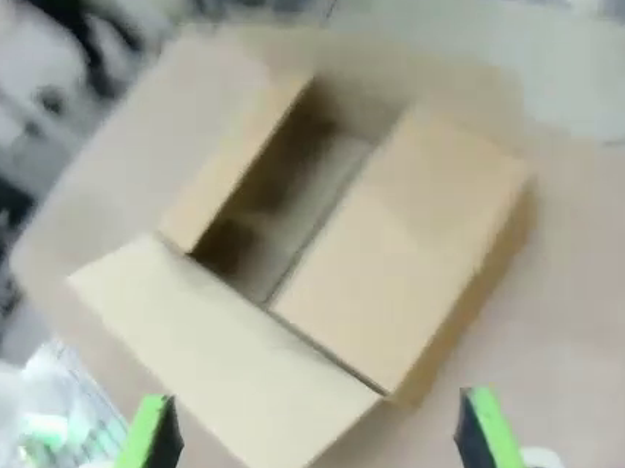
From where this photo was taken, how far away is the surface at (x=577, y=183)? Roughly 0.512 m from the viewpoint.
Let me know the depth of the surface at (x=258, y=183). The depth is 0.644 m.
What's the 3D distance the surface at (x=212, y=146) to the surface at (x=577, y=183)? Somewhere around 0.567 m.
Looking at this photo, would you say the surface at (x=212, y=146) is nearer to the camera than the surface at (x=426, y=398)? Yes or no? no
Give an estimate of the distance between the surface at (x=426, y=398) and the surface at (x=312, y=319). Around 0.147 m, point to point.
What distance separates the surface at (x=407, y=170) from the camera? About 0.467 m from the camera.
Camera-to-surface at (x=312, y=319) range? Estimated at 0.459 m.
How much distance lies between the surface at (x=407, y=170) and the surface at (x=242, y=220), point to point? Close to 0.248 m.
